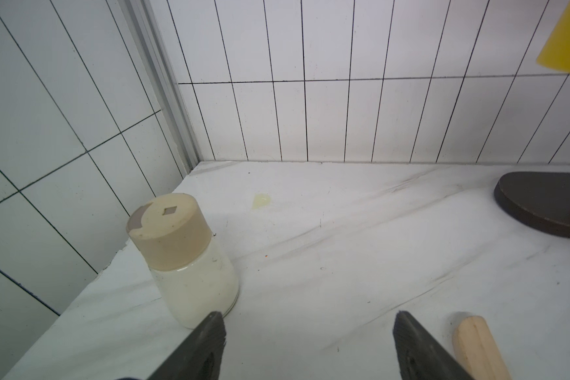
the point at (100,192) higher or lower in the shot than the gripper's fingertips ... Higher
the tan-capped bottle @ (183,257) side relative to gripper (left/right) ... Left
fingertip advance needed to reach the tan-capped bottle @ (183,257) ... 62 mm
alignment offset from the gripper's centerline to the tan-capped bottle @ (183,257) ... 88 mm to the left and 22 mm down
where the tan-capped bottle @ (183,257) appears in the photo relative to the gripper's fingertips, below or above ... Above
